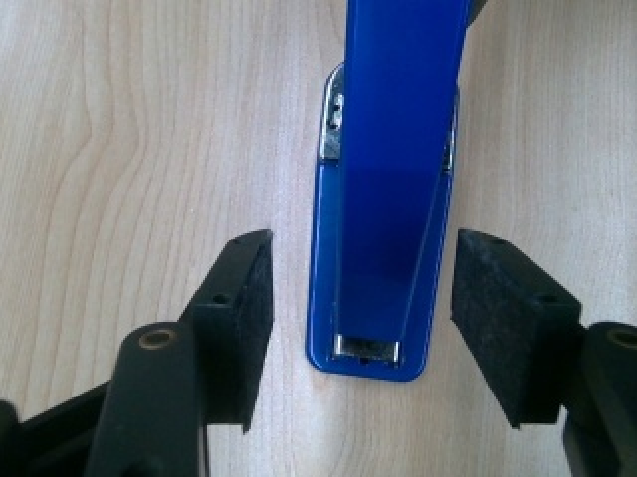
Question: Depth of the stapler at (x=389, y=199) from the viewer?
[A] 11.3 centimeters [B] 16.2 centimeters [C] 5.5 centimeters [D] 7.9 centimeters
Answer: A

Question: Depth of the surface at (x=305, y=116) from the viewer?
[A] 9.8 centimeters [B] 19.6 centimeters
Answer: B

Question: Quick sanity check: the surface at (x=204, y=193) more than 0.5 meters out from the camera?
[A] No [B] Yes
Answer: A

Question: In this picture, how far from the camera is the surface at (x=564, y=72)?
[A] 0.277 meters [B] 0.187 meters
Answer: B

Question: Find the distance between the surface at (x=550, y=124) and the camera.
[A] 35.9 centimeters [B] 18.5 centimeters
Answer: B

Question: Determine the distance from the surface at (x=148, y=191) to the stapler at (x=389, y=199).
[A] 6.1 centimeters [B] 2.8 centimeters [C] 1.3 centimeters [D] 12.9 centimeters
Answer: D

